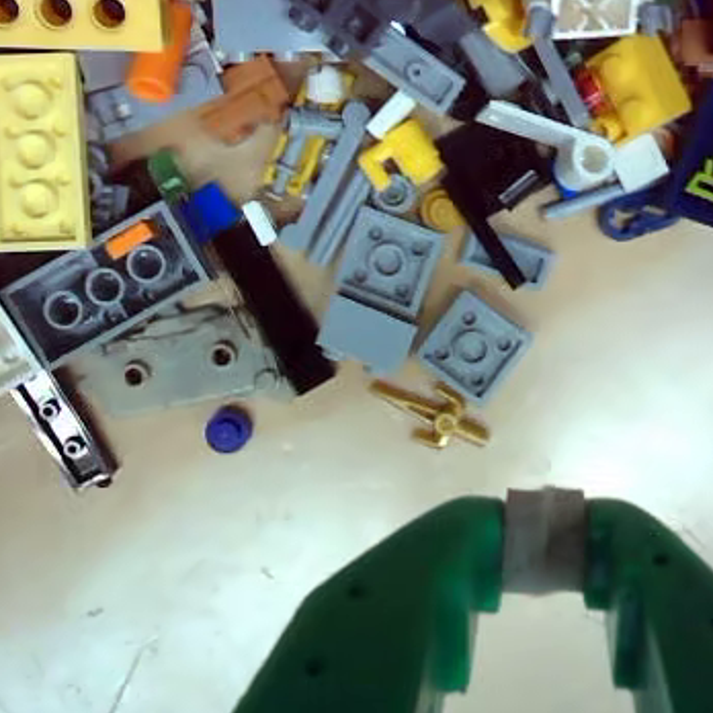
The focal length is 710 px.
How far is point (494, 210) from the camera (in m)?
0.134
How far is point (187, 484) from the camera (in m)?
0.139
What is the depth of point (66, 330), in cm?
12.3
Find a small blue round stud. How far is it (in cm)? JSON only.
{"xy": [230, 427], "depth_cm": 13.6}
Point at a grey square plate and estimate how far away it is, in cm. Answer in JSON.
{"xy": [476, 343], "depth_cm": 14.0}
